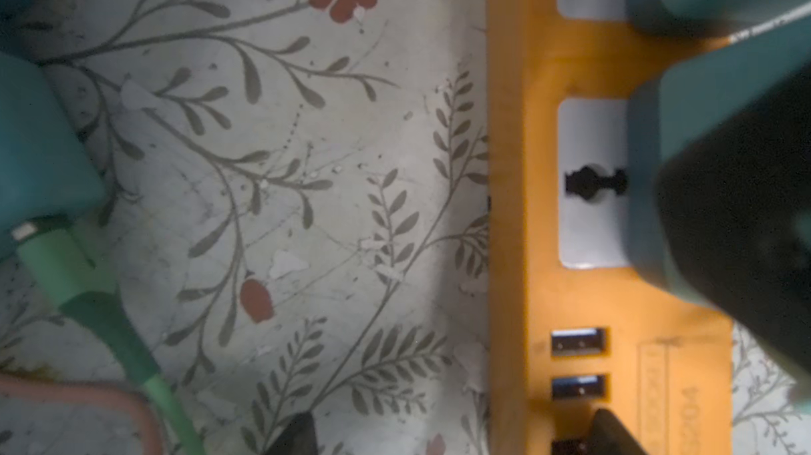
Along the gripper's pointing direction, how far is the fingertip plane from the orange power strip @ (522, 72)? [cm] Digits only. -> 2.9
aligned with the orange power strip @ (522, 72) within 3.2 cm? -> no
